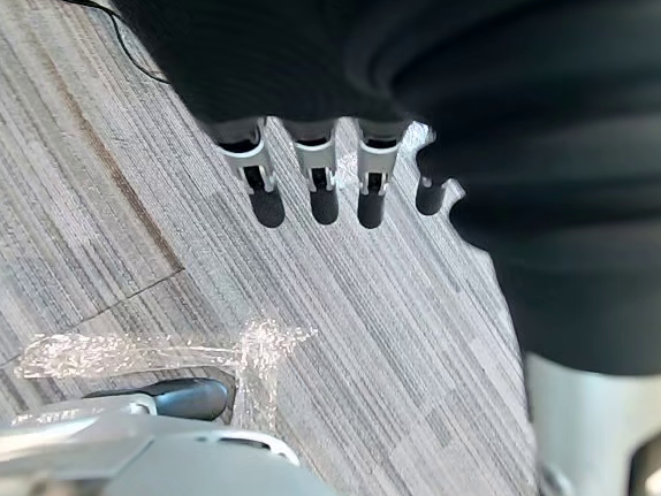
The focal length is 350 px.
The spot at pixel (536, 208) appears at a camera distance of 5.5 centimetres.
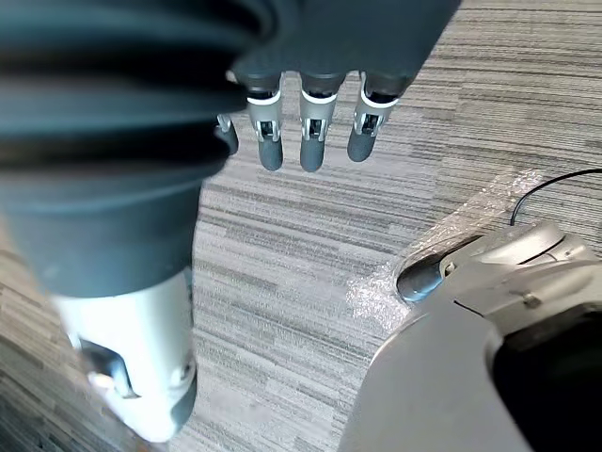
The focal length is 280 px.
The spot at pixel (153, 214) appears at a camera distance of 6.1 centimetres.
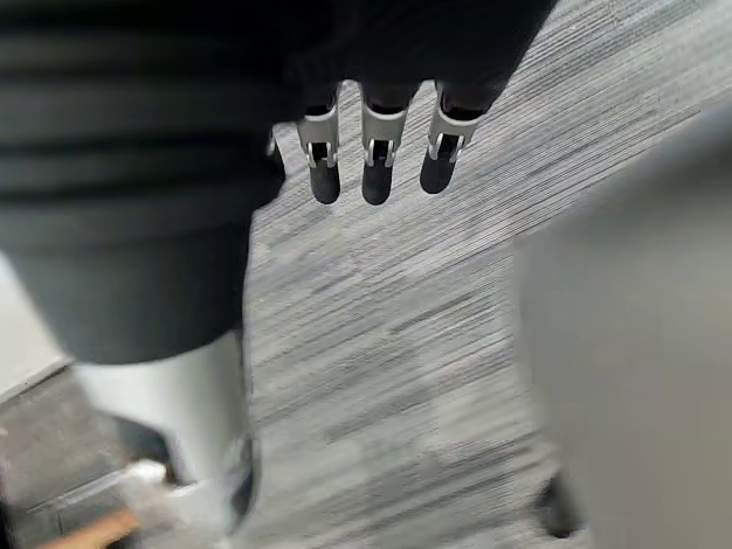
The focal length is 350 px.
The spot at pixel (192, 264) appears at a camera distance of 6.0 centimetres.
